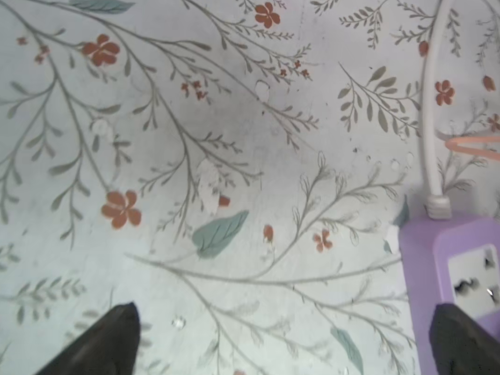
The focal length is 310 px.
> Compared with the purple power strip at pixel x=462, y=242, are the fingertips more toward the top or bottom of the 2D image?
Bottom.
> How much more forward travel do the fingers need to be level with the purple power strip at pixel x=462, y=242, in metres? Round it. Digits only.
0.07
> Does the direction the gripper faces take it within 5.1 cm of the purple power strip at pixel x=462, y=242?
Nope.
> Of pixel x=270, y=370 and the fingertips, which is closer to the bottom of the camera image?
Pixel x=270, y=370.
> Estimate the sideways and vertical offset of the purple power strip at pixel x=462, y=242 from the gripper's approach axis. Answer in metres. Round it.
right by 0.09, down by 0.03
